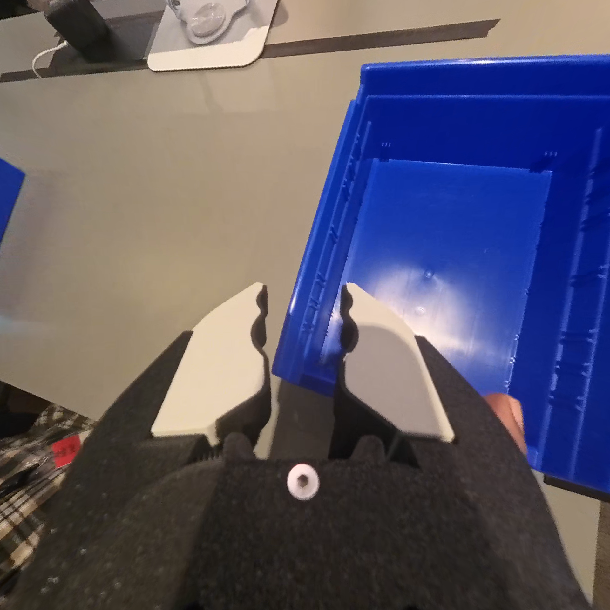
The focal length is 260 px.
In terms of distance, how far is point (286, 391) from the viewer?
0.977ft

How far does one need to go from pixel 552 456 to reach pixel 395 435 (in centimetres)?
20.9

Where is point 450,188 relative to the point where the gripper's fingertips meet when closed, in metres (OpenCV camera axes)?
(0.164, -0.121, 0.144)

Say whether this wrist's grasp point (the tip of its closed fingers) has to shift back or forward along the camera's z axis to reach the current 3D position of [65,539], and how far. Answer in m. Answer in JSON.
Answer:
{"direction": "back", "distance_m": 0.099}

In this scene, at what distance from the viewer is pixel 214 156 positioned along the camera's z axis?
38.4 centimetres

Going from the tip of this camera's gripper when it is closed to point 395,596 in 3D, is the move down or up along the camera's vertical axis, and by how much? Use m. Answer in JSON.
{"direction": "down", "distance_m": 0.051}

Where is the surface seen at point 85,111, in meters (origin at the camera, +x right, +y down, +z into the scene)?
(-0.410, -0.362, 0.479)

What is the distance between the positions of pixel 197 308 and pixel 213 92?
346 millimetres

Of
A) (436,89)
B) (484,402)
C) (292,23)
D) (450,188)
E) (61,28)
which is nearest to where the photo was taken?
(484,402)

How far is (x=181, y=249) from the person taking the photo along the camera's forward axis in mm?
371

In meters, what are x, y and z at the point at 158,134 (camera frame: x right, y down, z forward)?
(-0.242, -0.281, 0.421)

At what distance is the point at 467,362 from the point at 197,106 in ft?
1.726

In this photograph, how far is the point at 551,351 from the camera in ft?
0.680

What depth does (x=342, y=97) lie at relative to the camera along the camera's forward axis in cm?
34.5

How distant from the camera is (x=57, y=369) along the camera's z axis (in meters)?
0.392

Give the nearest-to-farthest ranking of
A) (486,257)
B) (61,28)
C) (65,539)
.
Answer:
(65,539), (486,257), (61,28)

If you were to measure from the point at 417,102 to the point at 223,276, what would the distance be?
0.928 feet

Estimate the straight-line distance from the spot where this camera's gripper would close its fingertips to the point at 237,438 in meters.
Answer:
0.095

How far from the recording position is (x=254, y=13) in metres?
0.407

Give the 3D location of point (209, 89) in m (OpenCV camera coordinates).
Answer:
(-0.153, -0.345, 0.409)

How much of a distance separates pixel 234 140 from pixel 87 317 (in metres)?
0.351

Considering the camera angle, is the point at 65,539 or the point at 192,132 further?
the point at 192,132

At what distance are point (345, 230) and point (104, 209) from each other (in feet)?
1.344

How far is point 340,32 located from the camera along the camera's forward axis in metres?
0.363

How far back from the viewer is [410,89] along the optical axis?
0.230 m

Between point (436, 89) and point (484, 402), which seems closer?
point (484, 402)
